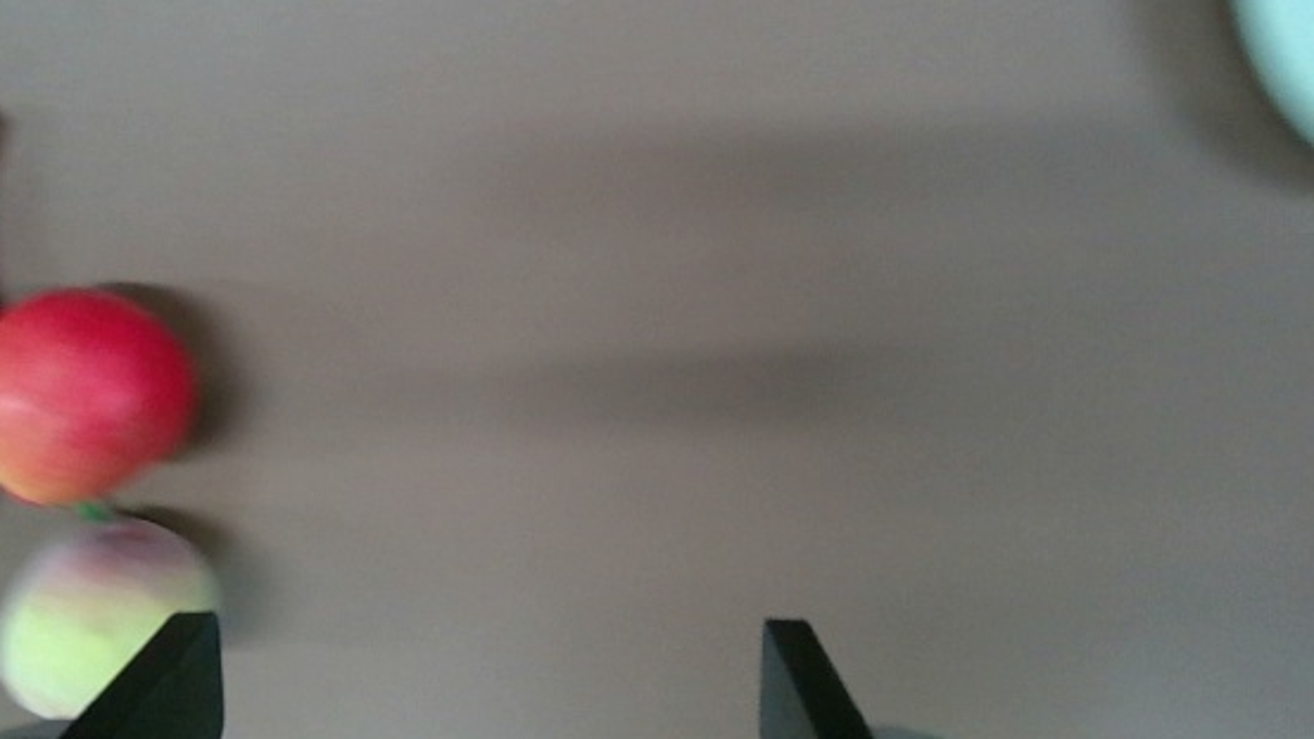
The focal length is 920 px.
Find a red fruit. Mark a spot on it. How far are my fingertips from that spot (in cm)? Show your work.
Where the fingertips would meet: pixel (499, 640), depth ~ 16.4 cm
Red fruit: pixel (65, 395), depth ~ 31.3 cm
Ahead = object depth - fingertip depth = 31.3 - 16.4 = 14.9 cm
Right of the fingertips ~ -15.9 cm
Down from the fingertips ~ -2.9 cm
Total distance = sqrt(ahead**2 + right**2 + down**2) = sqrt(14.9**2 + (-15.9)**2 + (-2.9)**2) = 22.0 cm
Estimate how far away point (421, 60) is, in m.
0.336
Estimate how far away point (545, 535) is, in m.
0.401
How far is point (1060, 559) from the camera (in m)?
0.401
